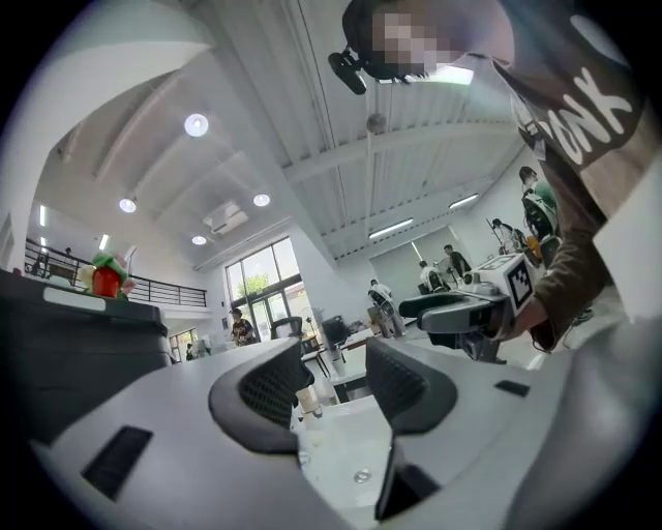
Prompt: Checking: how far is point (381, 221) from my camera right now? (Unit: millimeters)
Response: 3779

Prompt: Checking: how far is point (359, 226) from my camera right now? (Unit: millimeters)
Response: 3570

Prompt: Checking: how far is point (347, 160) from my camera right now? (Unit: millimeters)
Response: 1673

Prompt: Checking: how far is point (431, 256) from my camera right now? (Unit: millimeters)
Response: 5059

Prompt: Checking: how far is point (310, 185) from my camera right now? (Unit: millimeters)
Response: 2115

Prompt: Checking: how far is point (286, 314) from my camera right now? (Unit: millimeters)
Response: 5123

